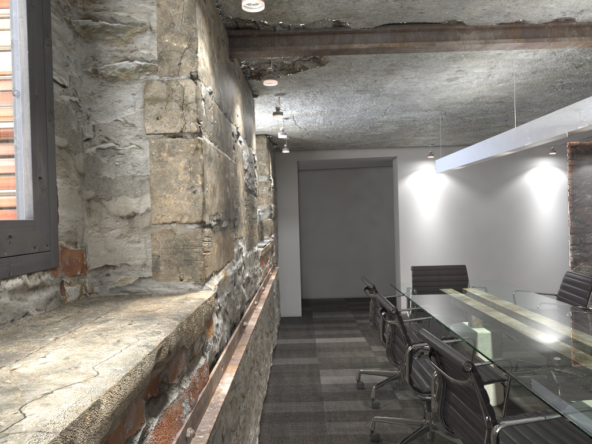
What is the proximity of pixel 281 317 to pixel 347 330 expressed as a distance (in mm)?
1162

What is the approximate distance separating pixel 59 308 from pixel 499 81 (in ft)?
9.94

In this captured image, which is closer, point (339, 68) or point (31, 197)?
point (31, 197)

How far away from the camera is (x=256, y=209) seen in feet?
11.5

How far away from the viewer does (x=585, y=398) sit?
160 cm

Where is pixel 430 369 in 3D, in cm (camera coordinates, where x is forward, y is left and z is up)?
(282, -74, -81)

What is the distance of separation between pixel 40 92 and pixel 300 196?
22.0 ft

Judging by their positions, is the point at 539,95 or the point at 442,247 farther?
the point at 442,247

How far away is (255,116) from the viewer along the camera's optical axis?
431 centimetres

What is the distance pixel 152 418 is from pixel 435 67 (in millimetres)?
2640

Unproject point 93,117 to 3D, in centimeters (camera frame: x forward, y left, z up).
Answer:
(157, 62, 32)

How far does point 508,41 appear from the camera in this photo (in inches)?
91.9

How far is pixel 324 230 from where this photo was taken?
26.2 ft

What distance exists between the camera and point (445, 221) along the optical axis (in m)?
6.61

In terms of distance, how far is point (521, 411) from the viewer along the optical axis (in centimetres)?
330

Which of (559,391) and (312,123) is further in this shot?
(312,123)

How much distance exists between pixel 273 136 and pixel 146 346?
462cm

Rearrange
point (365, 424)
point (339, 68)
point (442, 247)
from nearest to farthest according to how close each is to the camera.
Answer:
point (339, 68) < point (365, 424) < point (442, 247)

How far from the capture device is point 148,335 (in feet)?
3.37

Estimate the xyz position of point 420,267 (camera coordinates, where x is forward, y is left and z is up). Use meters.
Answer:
(4.46, -1.08, -0.40)

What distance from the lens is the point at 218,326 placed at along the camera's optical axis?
68.1 inches

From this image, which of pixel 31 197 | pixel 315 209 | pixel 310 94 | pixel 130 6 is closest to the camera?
pixel 31 197

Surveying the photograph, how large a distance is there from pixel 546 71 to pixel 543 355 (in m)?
1.91
